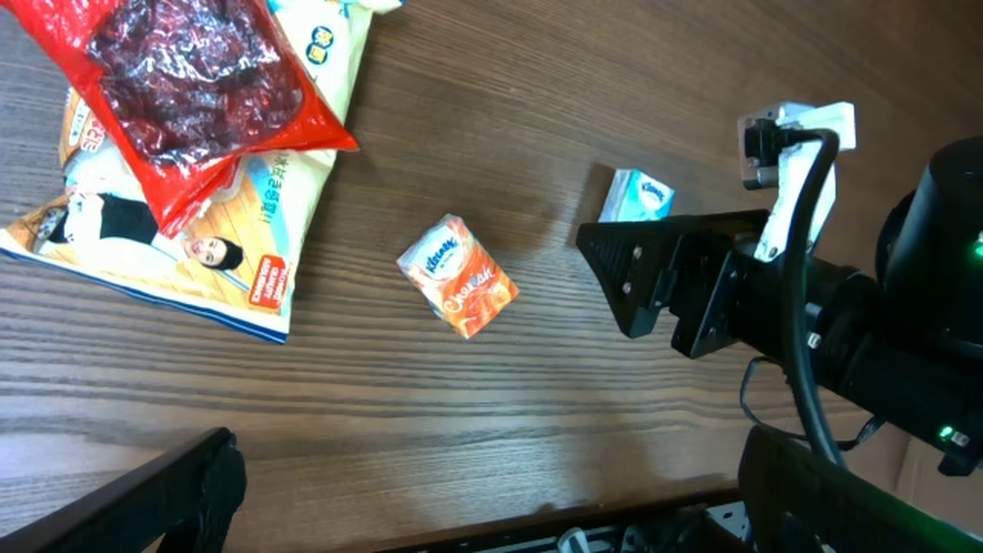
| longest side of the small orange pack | 7.4 cm |
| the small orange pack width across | 5.0 cm |
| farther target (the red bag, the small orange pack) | The small orange pack |
